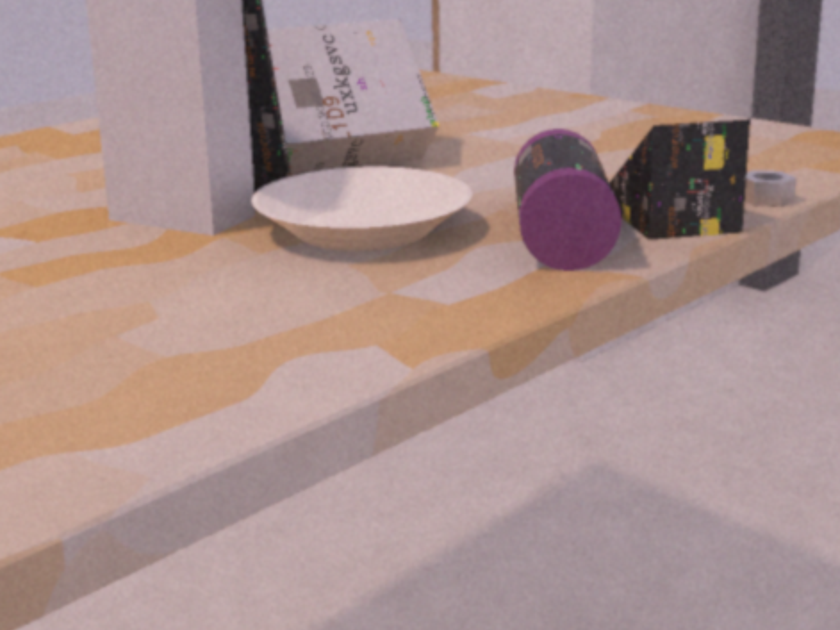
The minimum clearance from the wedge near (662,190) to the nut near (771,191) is 3 cm.
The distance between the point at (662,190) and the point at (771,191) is 11 cm.
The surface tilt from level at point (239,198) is 90°.
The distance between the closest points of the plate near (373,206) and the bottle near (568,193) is 3 cm.
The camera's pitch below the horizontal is 22°.
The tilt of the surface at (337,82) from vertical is 44°.
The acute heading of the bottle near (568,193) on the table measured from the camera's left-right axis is 87°.
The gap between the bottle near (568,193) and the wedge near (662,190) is 1 cm.
